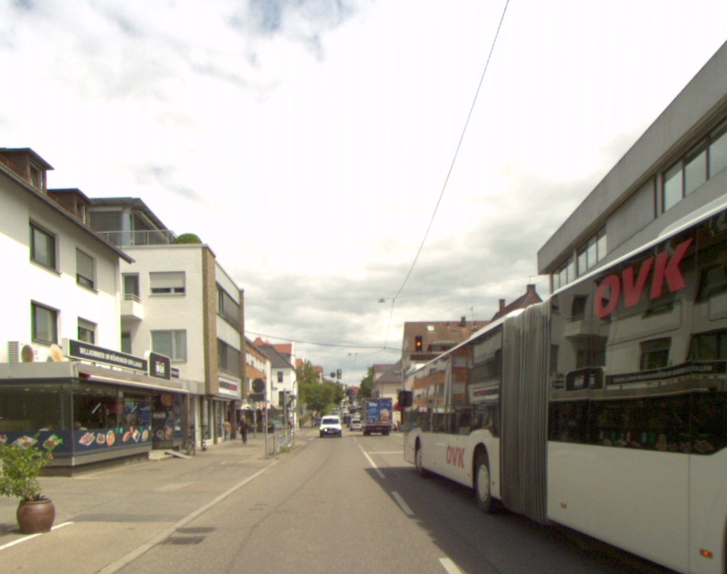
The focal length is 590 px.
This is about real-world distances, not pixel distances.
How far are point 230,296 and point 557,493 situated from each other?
35255 millimetres

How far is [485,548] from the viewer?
6820 mm

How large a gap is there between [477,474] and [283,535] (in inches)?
129

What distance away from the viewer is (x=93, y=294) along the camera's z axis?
23954 millimetres

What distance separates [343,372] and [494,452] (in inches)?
2042

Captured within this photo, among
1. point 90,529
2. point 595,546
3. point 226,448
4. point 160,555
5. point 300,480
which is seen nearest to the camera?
point 595,546

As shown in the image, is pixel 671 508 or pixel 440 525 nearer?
pixel 671 508

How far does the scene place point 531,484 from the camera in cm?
681

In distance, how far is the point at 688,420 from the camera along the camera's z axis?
6923mm

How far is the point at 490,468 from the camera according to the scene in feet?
28.1

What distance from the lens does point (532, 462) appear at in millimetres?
6814

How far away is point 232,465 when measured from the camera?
19839 millimetres

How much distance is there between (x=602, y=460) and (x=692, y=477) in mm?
1220

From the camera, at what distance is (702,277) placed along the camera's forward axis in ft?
14.0

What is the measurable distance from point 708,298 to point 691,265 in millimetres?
267

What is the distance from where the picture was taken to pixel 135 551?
6903 mm

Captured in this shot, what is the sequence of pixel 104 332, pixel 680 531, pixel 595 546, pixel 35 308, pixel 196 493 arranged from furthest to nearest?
pixel 104 332
pixel 35 308
pixel 196 493
pixel 595 546
pixel 680 531

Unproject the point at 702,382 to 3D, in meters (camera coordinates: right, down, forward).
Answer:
(3.93, 1.13, 6.94)

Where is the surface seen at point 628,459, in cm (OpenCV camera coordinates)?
(214, 138, 466)

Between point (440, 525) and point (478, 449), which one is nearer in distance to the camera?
point (440, 525)

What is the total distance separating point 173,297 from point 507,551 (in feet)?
91.9

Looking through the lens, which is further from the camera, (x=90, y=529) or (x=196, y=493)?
(x=196, y=493)

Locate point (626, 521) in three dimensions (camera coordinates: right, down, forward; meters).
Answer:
(2.20, 1.93, 4.68)
